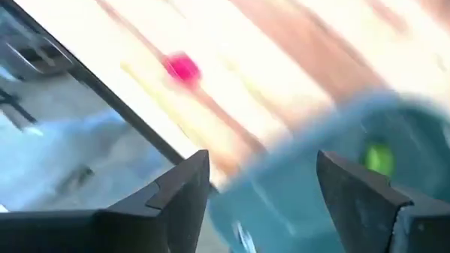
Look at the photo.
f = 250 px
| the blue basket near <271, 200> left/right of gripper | right |
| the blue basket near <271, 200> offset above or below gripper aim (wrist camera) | down: 14.0 cm |
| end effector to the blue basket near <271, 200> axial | 14.5 cm |
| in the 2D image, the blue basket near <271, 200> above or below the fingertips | below |
